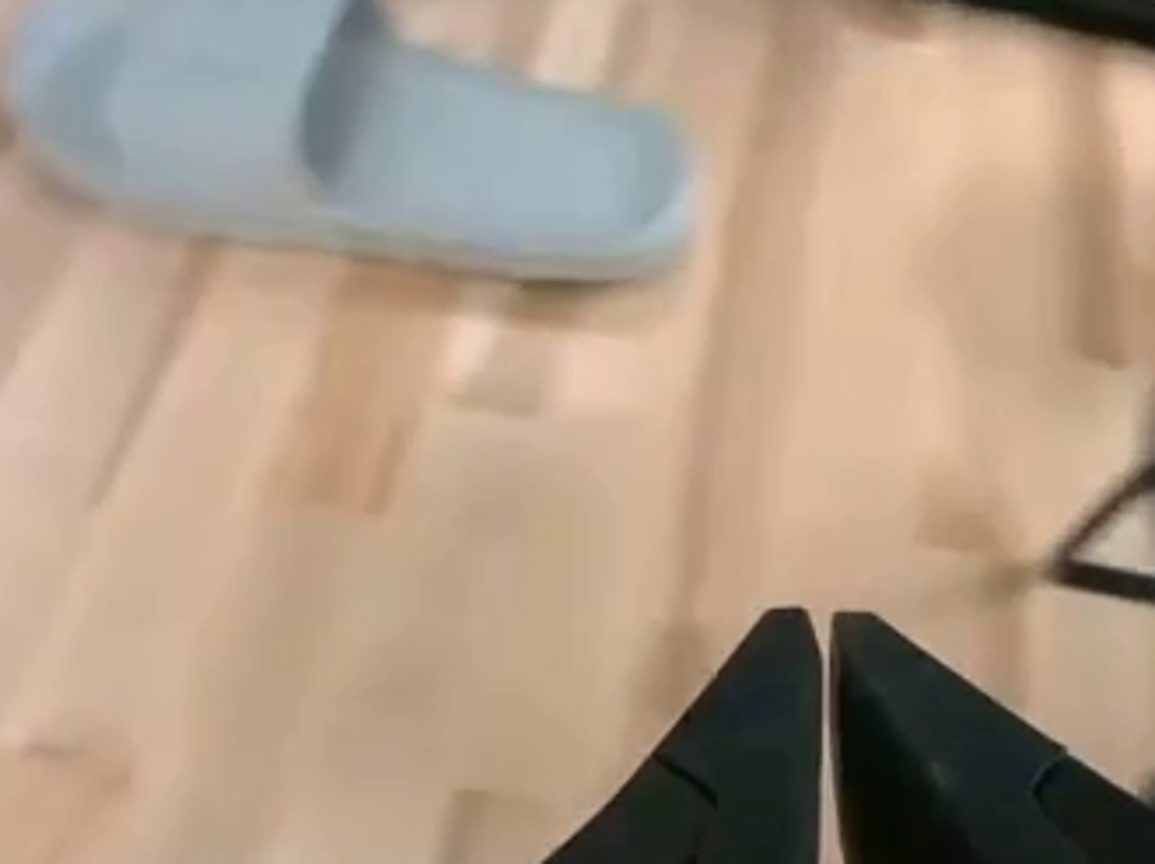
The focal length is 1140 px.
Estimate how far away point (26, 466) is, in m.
0.36
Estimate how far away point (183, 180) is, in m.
0.39
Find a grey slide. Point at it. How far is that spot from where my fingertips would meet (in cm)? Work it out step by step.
Where the fingertips would meet: at (852, 656), depth ≈ 10.9 cm
Grey slide: at (229, 103), depth ≈ 38.1 cm
Ahead = object depth - fingertip depth = 38.1 - 10.9 = 27.2 cm
Right of the fingertips ≈ -18.3 cm
Down from the fingertips ≈ -13.9 cm
Total distance = √(ahead² + right² + down²) = √(27.2² + (-18.3)² + (-13.9)²) = 35.6 cm
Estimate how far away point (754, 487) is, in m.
0.41
